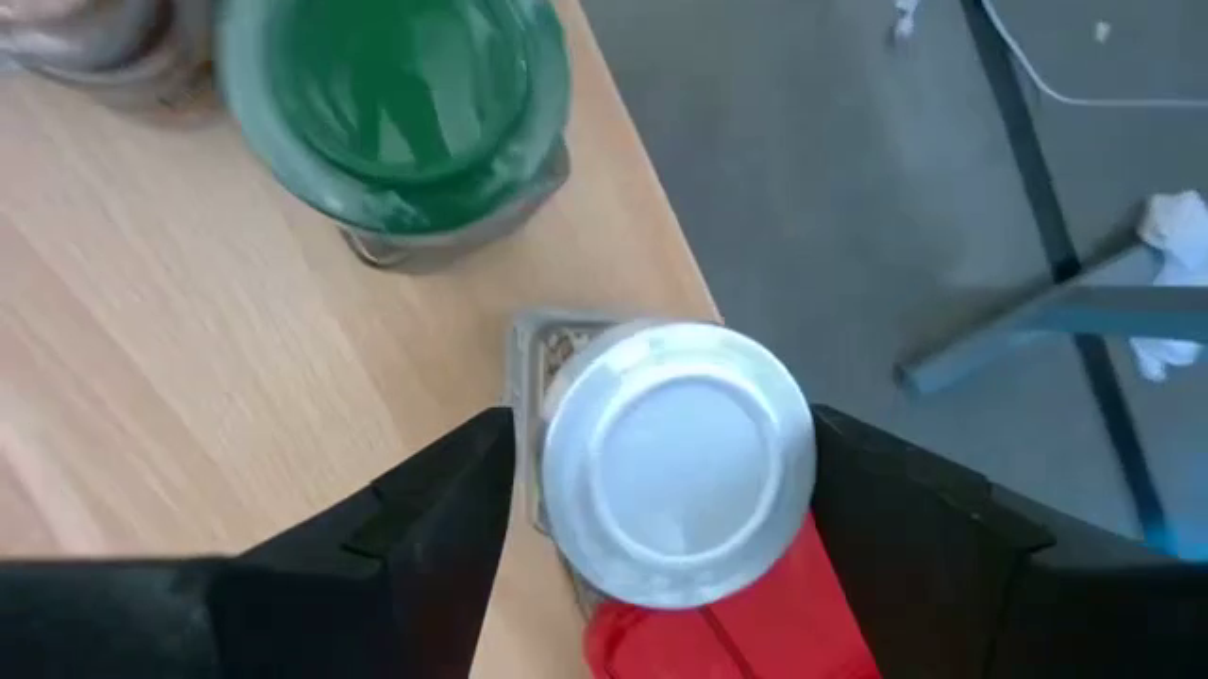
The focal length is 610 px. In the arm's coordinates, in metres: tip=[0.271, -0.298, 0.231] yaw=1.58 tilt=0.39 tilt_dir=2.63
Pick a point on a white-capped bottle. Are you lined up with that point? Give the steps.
White-capped bottle: at (674, 463)
Where the gripper would land: (661, 437)
Offset right in the picture ~ -0.002 m
Offset up in the picture ~ -0.001 m
Picture right, in the arm's axes = (cos(yaw), sin(yaw)) = (cos(1.58), sin(1.58)) = (-0.009, 1.000)
Picture up, in the arm's axes = (-sin(yaw), cos(yaw)) = (-1.000, -0.009)
Move = offset right * picture right + offset up * picture up = -0.002 * (-0.009, 1.000) + (-0.001) * (-1.000, -0.009) = (0.001, -0.002) m
Goal = tip + move = (0.271, -0.298) + (0.001, -0.002) = (0.272, -0.300) m
Distance to move = sqrt(0.001**2 + (-0.002)**2) = 0.002 m
Lined up (within 0.02 m)? 0.002 < 0.02, so yes
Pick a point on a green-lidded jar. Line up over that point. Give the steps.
Green-lidded jar: at (395, 104)
Where the gripper would land: (661, 437)
Offset right in the picture ~ -0.043 m
Offset up in the picture ~ 0.048 m
Picture right, in the arm's axes = (cos(yaw), sin(yaw)) = (cos(1.58), sin(1.58)) = (-0.009, 1.000)
Picture up, in the arm's axes = (-sin(yaw), cos(yaw)) = (-1.000, -0.009)
Move = offset right * picture right + offset up * picture up = -0.043 * (-0.009, 1.000) + 0.048 * (-1.000, -0.009) = (-0.048, -0.043) m
Goal = tip + move = (0.271, -0.298) + (-0.048, -0.043) = (0.223, -0.341) m
Distance to move = sqrt((-0.048)**2 + (-0.043)**2) = 0.064 m
Lined up before moving (within 0.02 m)? 0.064 >= 0.02, so no
